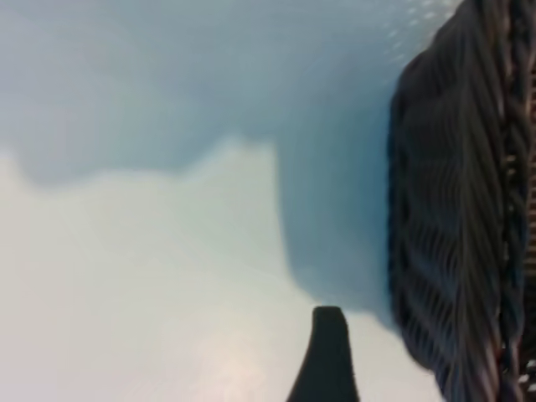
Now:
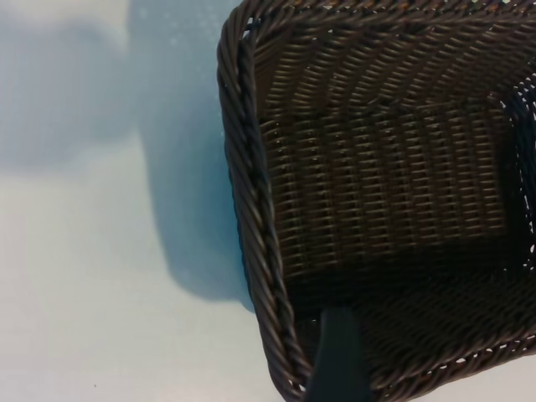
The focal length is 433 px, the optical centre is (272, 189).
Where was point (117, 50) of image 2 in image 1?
out of view
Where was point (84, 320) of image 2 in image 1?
out of view
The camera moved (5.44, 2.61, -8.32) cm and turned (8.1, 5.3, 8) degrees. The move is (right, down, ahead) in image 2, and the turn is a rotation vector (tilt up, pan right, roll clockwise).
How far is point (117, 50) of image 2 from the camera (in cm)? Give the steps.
In image 1: out of view, so can't triangulate
Estimated depth ≈ 19.8 cm
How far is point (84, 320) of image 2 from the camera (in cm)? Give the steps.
In image 1: out of view, so can't triangulate
Estimated depth ≈ 18.9 cm
